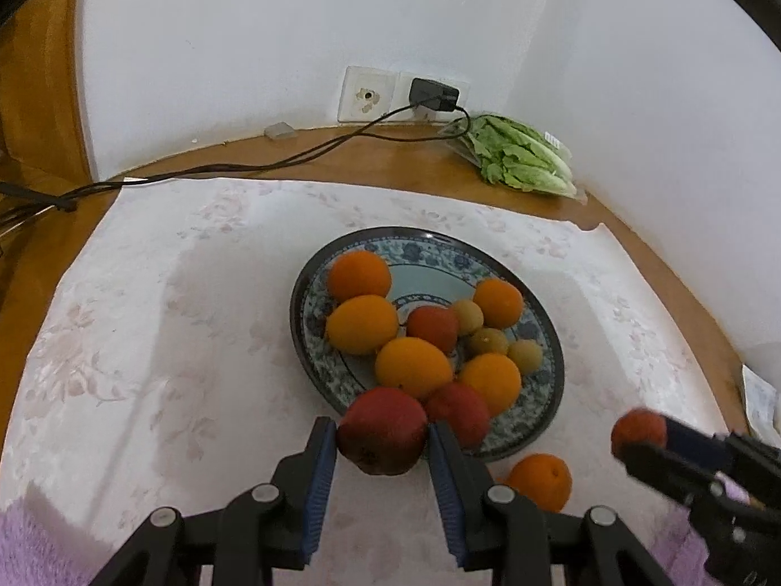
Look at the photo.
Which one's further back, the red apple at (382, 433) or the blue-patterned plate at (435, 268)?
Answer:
The blue-patterned plate
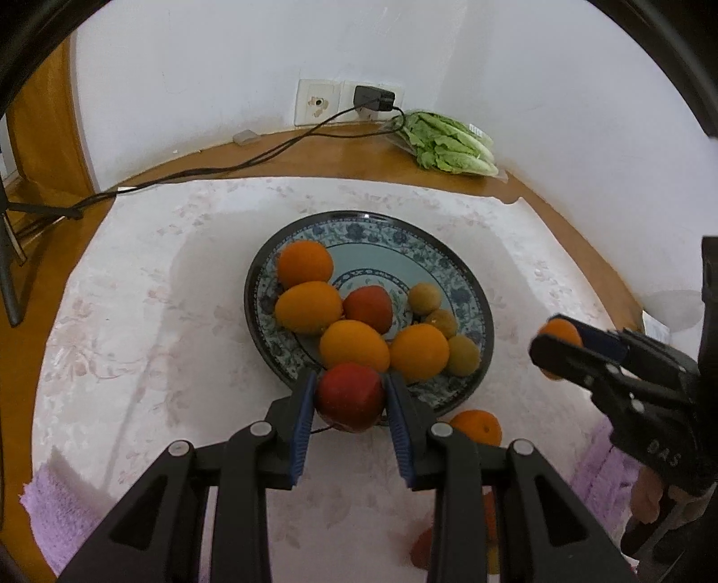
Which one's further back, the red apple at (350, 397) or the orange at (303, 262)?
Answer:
The orange
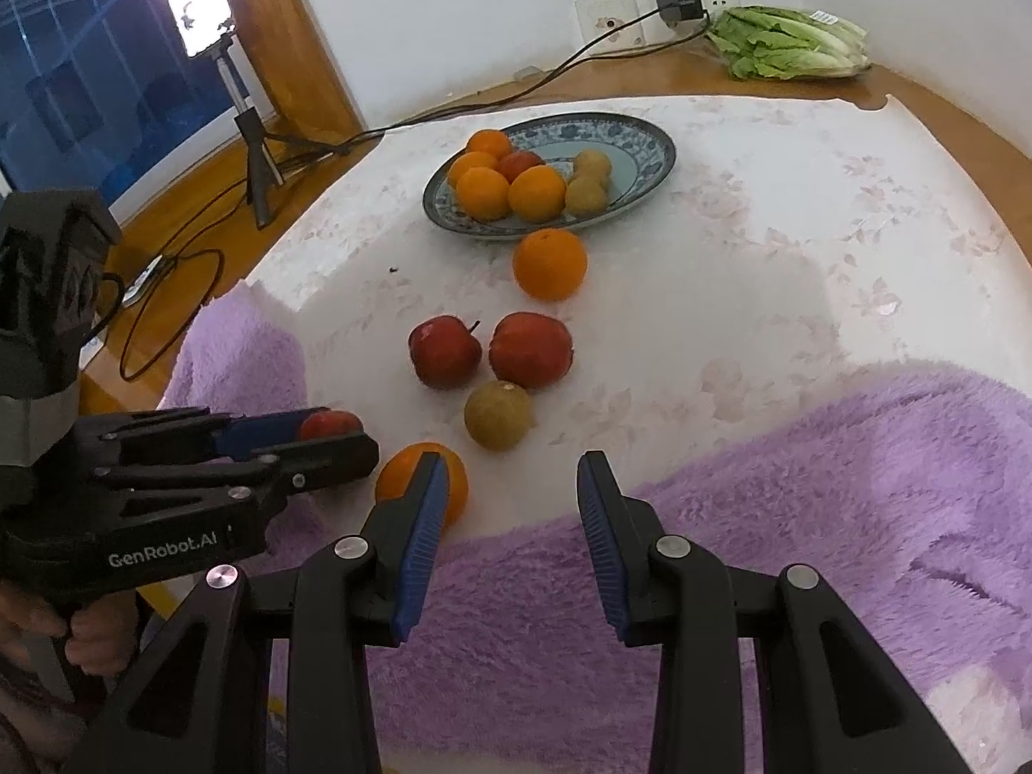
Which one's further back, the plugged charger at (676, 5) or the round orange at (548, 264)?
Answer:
The plugged charger
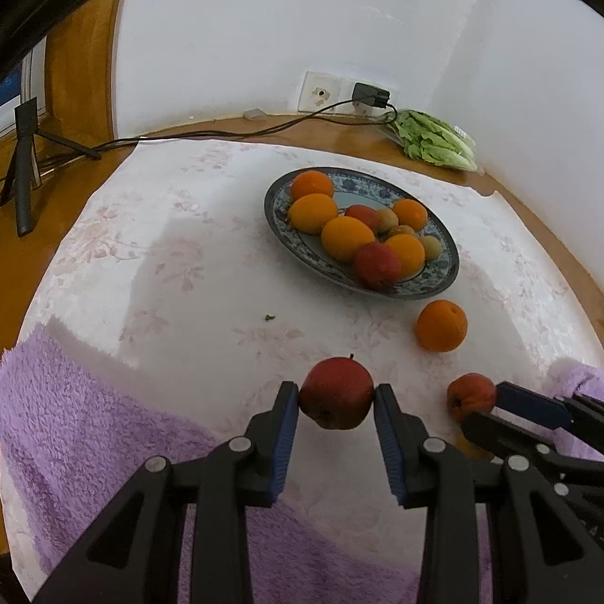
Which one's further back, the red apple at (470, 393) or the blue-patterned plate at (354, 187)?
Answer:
The blue-patterned plate
